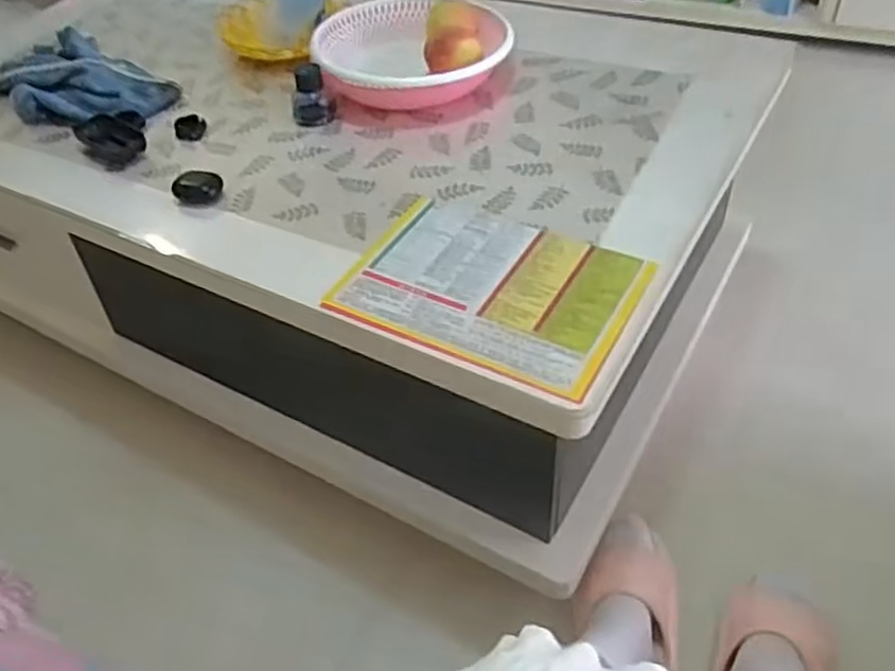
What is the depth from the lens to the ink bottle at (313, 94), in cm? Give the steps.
Edges: (311, 62), (311, 127)
Real size across the view: about 8.5 cm
Size in pixels = 127 - 62 = 65 px
Focal length: about 790 px
Distance from the camera = focal length * real size / size in pixels = 790 * 8.5 / 65 = 103.3 cm
